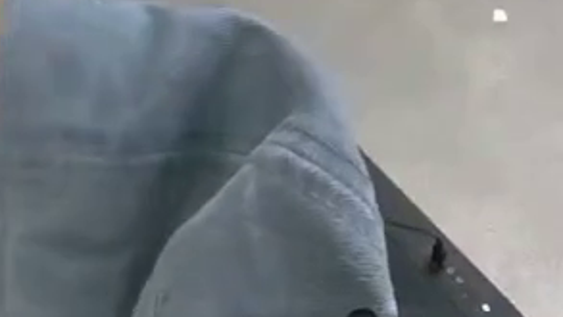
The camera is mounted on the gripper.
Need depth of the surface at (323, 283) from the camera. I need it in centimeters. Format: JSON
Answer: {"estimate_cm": 10.9}
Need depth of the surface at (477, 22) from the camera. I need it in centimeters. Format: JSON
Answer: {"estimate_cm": 154.4}
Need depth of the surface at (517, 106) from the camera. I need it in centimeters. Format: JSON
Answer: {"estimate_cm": 138.4}
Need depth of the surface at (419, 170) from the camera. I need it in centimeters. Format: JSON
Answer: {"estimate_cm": 130.5}
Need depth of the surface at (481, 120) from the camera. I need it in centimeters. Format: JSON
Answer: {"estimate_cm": 137.0}
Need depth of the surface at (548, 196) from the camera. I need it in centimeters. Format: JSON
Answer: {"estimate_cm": 124.3}
